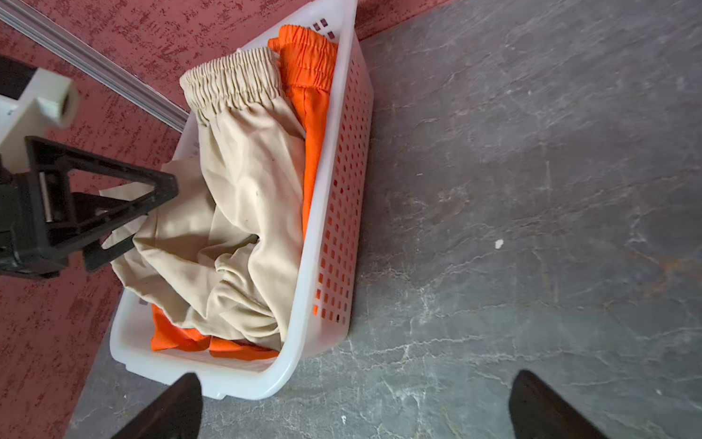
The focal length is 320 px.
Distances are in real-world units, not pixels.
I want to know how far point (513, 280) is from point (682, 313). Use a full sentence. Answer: The estimated distance from point (682, 313) to point (513, 280) is 8.6 centimetres.
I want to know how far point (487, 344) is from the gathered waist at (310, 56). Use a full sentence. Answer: The estimated distance from the gathered waist at (310, 56) to point (487, 344) is 24.5 centimetres.
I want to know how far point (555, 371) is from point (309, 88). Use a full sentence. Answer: The estimated distance from point (309, 88) to point (555, 371) is 25.2 centimetres.
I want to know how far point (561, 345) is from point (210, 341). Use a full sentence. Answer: The estimated distance from point (210, 341) to point (561, 345) is 25.0 centimetres.
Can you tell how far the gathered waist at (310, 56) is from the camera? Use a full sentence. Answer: From the viewpoint of this photo, the gathered waist at (310, 56) is 25.6 centimetres away.
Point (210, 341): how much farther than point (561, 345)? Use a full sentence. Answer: The additional distance from the camera to point (210, 341), beyond point (561, 345), is 5.4 centimetres.
